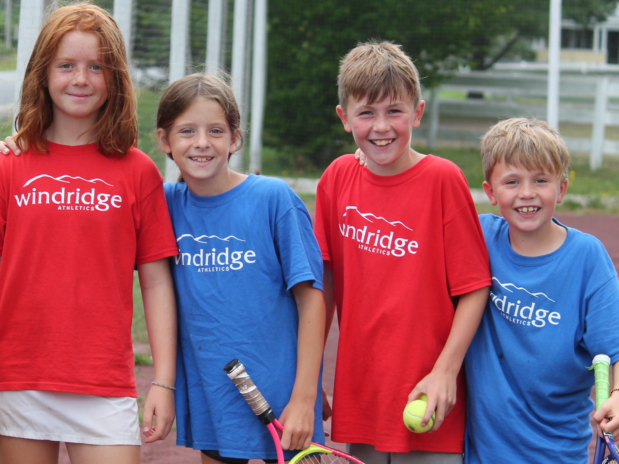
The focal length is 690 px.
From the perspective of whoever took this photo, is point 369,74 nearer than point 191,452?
Yes

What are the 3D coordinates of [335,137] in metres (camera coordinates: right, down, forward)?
(0.51, -1.83, 13.45)

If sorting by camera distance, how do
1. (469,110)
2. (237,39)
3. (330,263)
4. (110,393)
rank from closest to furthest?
(110,393)
(330,263)
(237,39)
(469,110)

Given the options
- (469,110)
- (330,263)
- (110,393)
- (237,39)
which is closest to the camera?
(110,393)

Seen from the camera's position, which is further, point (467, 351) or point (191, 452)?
point (191, 452)

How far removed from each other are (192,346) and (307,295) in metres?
0.40

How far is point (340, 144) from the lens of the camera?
13.7 metres

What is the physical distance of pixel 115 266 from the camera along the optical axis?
2.10 meters

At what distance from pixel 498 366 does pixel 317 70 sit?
11.6m

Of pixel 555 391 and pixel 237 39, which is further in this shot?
pixel 237 39

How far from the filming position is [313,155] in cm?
1376

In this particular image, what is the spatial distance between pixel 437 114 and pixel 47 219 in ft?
49.8

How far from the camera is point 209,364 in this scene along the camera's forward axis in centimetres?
215

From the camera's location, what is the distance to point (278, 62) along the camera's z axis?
13.8 meters

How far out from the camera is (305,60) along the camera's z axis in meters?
13.2

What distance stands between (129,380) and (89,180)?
2.06ft

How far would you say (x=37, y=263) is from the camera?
2.03 meters

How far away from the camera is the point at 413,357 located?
2.21 metres

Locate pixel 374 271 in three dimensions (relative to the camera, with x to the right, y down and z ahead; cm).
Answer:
(21, 13, 226)

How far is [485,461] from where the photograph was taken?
2183 millimetres

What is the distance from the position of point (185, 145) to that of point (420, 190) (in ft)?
2.51

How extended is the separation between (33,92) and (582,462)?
205cm

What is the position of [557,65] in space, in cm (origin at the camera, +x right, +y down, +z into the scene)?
(382, -256, 1074)
